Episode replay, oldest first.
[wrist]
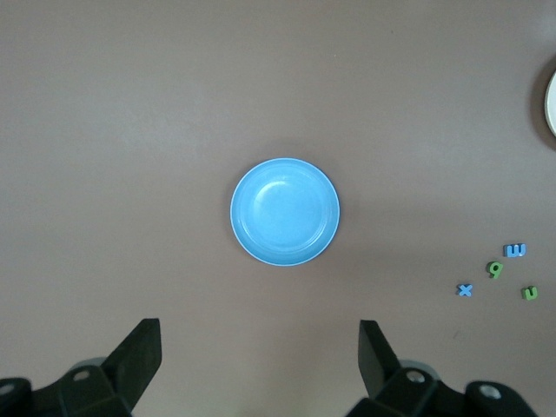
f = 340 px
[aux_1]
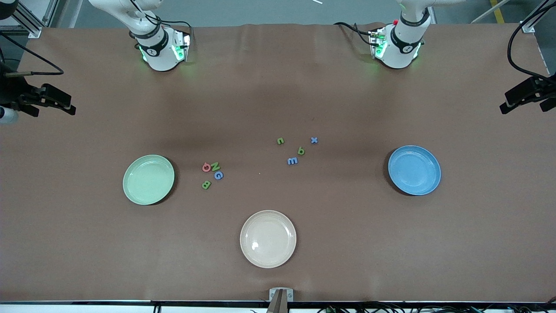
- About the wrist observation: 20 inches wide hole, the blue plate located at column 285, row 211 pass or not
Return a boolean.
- True
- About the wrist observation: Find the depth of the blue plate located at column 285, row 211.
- 25.0 inches
